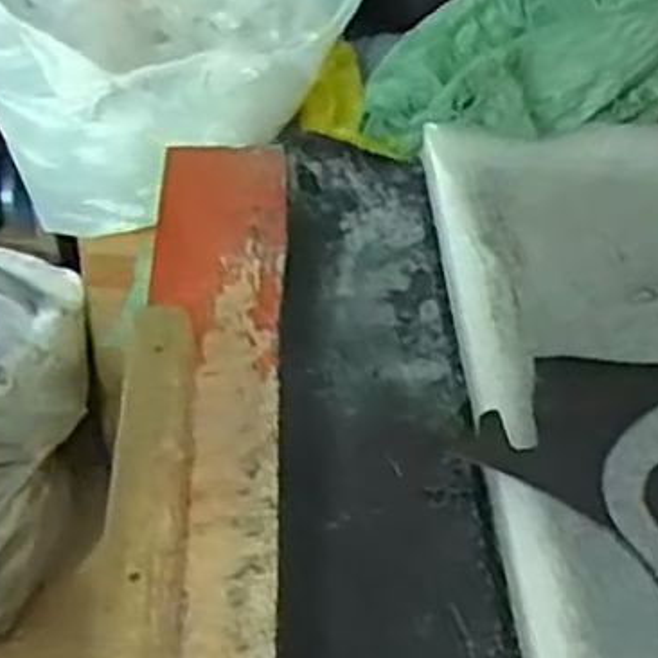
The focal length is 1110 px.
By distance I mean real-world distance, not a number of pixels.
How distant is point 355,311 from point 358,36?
133.6cm

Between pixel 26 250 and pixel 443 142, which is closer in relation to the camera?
pixel 443 142

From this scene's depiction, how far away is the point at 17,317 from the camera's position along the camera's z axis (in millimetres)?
1815

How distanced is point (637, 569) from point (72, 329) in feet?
4.094

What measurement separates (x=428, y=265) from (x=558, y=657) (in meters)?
0.410

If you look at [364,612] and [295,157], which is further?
[295,157]

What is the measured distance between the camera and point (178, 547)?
63.9cm

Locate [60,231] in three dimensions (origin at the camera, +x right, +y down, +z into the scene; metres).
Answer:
(-0.392, -0.143, 1.638)

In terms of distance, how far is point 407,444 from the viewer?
0.757m

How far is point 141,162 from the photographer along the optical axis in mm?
1533

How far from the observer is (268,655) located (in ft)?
2.001

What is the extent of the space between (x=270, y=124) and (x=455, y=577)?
1053 millimetres

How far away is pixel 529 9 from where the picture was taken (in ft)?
3.754

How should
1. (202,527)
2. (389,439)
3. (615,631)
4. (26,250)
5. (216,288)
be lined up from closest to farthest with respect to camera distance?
1. (615,631)
2. (202,527)
3. (389,439)
4. (216,288)
5. (26,250)

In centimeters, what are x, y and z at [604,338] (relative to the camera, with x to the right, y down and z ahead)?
(20.3, 0.7, 80.4)

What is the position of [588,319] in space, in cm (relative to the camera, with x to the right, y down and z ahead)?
(19.5, -0.7, 82.0)

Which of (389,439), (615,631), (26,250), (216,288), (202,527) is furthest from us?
(26,250)

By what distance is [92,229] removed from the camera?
1.617m

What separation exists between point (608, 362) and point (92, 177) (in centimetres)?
93.6

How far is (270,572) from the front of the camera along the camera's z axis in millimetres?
651

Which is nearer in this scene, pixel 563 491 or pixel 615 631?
pixel 615 631

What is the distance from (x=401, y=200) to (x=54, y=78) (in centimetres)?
55.3

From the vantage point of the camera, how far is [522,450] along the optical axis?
0.716 m
